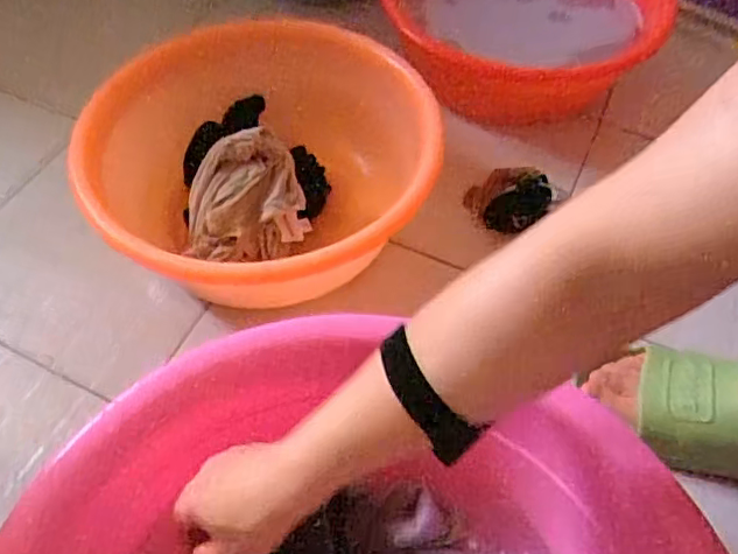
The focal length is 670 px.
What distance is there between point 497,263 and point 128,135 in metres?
0.630

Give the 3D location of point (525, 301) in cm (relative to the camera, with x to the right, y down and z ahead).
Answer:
(8.3, 1.3, 36.3)

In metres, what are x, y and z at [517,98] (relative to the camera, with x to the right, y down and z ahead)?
(0.196, -0.238, 0.888)

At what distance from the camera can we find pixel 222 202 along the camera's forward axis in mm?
664

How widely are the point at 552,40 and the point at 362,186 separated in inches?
17.65

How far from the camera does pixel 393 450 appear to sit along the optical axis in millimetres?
397

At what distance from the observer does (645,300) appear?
1.160ft

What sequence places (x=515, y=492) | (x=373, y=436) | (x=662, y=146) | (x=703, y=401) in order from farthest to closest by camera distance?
(x=703, y=401) → (x=515, y=492) → (x=373, y=436) → (x=662, y=146)

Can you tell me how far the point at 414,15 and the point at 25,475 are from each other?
0.809m

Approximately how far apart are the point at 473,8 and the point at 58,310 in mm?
713

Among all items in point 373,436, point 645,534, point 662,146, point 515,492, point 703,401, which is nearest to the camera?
point 662,146

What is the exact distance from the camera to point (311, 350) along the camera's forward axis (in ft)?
1.657

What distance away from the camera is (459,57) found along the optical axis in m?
0.812

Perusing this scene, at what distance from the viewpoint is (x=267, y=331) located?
491 mm

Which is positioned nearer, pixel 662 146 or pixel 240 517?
pixel 662 146

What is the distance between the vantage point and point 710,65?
3.587 ft

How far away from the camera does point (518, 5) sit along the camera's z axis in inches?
40.12

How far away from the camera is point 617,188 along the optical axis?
33.8 centimetres

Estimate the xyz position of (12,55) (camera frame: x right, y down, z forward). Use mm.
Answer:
(-542, -336, 966)

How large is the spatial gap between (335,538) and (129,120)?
57.0 cm

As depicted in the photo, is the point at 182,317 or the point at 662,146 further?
the point at 182,317

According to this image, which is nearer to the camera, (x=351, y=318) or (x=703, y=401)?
(x=351, y=318)

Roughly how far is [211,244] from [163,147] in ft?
0.885
